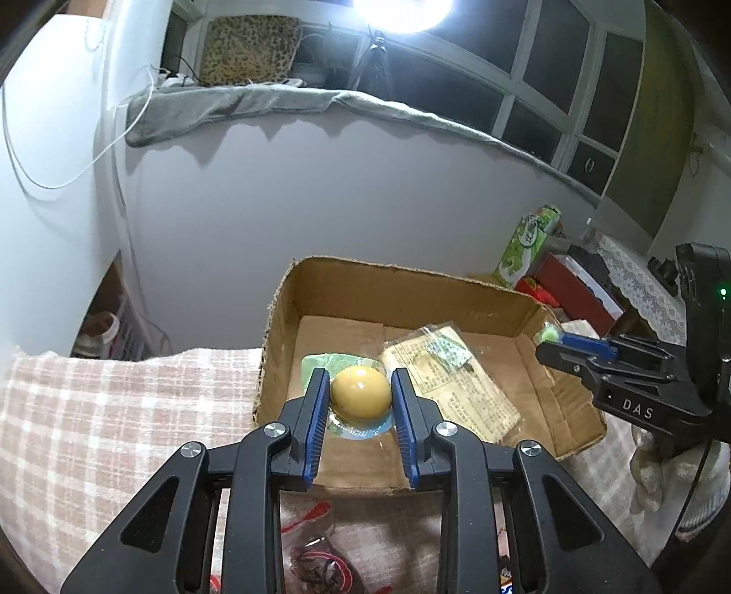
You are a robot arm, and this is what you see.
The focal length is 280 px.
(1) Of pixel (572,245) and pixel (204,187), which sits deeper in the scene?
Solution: Pixel (572,245).
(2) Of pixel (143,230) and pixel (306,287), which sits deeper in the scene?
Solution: Pixel (143,230).
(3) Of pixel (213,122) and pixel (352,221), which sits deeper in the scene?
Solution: Pixel (352,221).
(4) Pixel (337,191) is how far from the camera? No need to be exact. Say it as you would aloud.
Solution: Five hundred sixty millimetres.
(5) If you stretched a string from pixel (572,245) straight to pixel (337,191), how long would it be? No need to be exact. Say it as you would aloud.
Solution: Nine hundred fifty-four millimetres.
